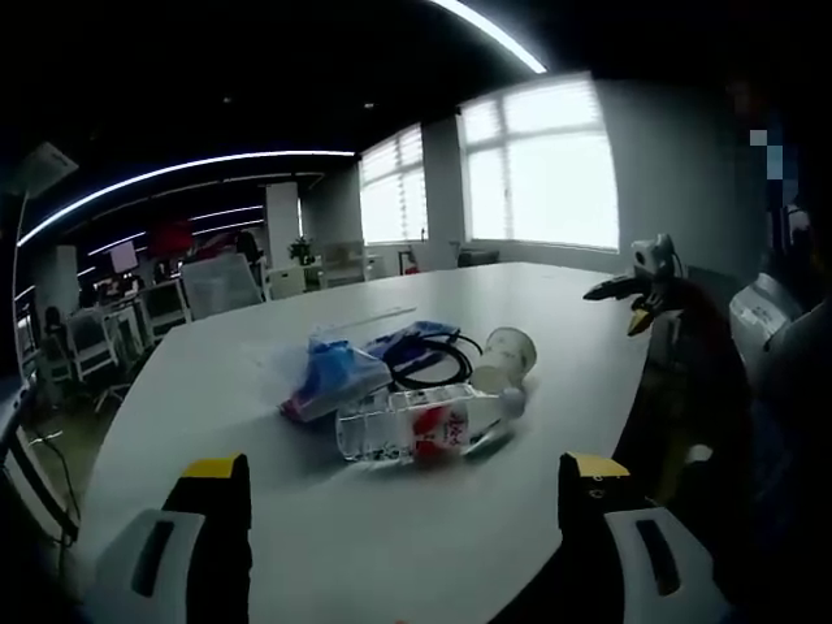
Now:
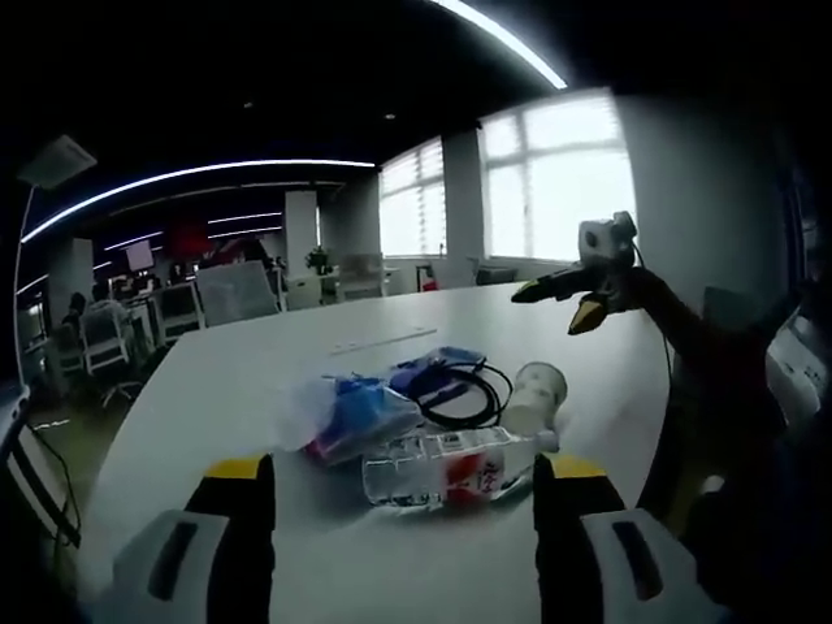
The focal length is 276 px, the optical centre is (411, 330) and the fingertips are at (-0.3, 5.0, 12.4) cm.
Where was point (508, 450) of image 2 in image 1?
[472, 403]
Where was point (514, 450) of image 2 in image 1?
[478, 404]
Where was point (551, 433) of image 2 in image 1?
[518, 391]
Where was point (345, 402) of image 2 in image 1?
[319, 361]
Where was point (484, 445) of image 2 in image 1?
[449, 399]
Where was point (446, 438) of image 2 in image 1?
[413, 394]
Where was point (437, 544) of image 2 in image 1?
[408, 495]
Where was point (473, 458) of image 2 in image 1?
[438, 410]
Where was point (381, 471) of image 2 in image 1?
[353, 426]
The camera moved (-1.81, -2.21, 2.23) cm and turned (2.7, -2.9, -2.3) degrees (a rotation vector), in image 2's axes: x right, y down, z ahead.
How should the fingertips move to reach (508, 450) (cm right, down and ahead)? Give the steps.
Same point in image 1: (472, 403)
Lens distortion: too large to triangulate
Estimated depth ≈ 20.1 cm
Right of the camera ≈ 8.0 cm
Down from the camera ≈ 9.8 cm
Offset = (right, down, depth) − fingertips = (8.0, 9.8, 20.1) − (-0.3, 5.0, 12.4) = (8.3, 4.8, 7.7) cm
Would the fingertips close on that exact spot? no
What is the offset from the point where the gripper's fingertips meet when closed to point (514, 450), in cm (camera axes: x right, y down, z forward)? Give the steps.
Same point in image 1: (478, 404)
Lens distortion: too large to triangulate
Estimated depth ≈ 20.3 cm
Right of the camera ≈ 8.5 cm
Down from the camera ≈ 10.0 cm
Offset = (right, down, depth) − fingertips = (8.5, 10.0, 20.3) − (-0.3, 5.0, 12.4) = (8.8, 5.0, 7.9) cm
Would the fingertips close on that exact spot? no
